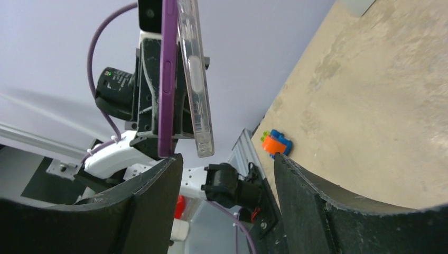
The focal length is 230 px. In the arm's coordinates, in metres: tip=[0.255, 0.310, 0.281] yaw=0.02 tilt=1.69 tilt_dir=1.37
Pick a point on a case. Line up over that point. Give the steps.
Case: at (197, 79)
Spot straight below the gripper: (225, 170)
Offset right in the image ≈ 0.042 m (measured in the arm's xy plane; from this camera angle, the point appears left of the landing spot)
Offset up in the image ≈ 0.012 m
Image right, in the arm's axes = (cos(yaw), sin(yaw)) = (cos(0.02), sin(0.02)) = (1.000, 0.020)
Image up, in the arm's axes = (-sin(yaw), cos(yaw)) = (-0.020, 1.000)
Move = offset right × image right + offset up × image up = 0.042 × (1.000, 0.020) + 0.012 × (-0.020, 1.000) = (0.042, 0.013) m
Target = tip + move = (0.255, 0.310) + (0.042, 0.013) = (0.297, 0.323) m
Distance to move = √(0.042² + 0.013²) = 0.044 m
Lined up before the move (within 0.02 m)? 0.044 ≥ 0.02, so no
